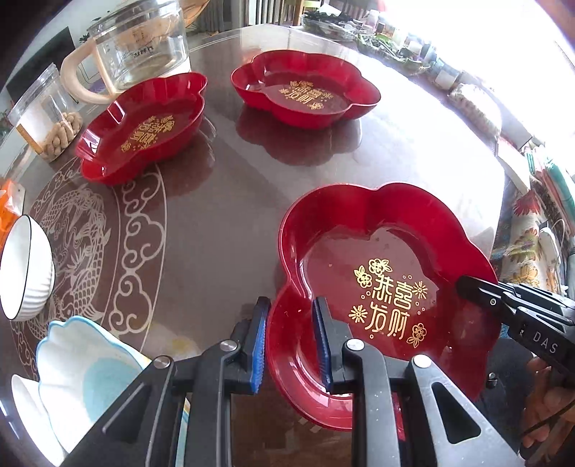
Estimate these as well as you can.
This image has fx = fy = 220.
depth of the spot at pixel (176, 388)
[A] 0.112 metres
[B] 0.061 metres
[B] 0.061 metres
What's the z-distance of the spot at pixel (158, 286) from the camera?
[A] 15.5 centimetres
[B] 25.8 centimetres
[A] 15.5 centimetres
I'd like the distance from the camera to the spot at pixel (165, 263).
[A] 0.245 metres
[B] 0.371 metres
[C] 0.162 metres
[C] 0.162 metres
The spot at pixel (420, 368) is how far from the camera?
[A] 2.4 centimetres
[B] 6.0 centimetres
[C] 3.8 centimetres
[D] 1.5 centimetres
[B] 6.0 centimetres
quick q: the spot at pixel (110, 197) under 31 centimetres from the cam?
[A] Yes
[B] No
[A] Yes
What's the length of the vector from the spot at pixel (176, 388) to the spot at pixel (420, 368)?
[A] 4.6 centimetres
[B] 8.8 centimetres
[B] 8.8 centimetres
